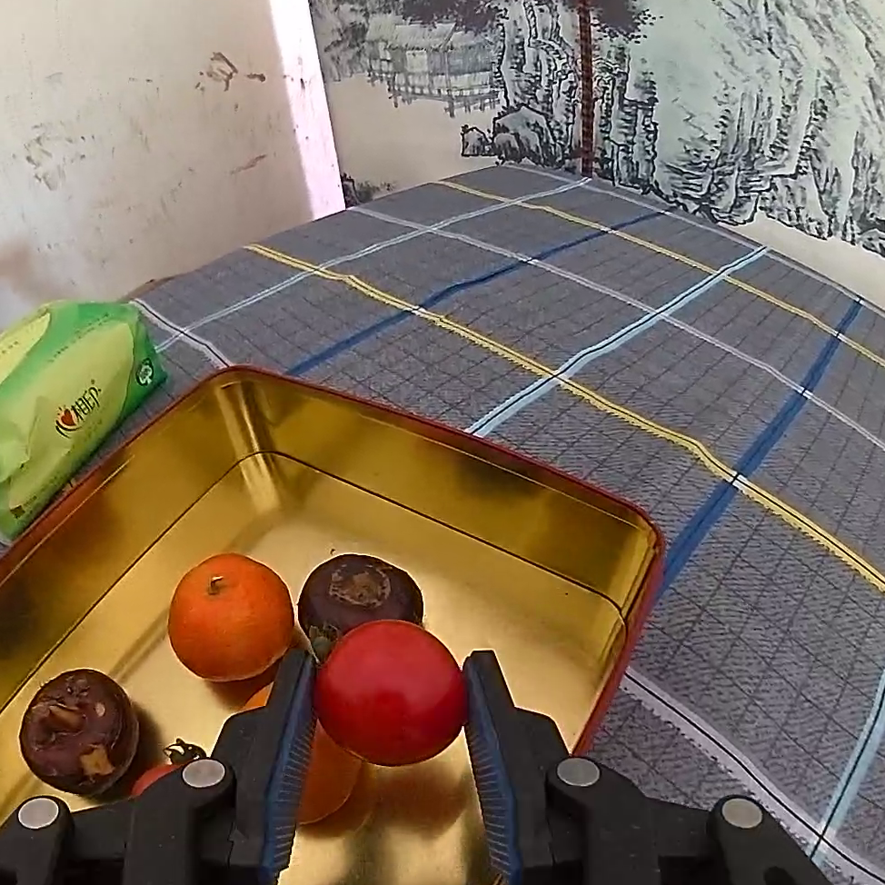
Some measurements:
Give the 3D distance separating the dark fruit at (347, 593) and the red fruit at (388, 691). Use centimetres. Number only. -> 6.5
Give the 3D distance separating the orange at (232, 613) and the tray at (529, 564). Use centimetres. Number only. -> 10.2
Let's figure out how wide the red fruit at (388, 691) is. Use centimetres. Number only. -> 3.1
nearer the camera? the tray or the orange at (232, 613) -> orange
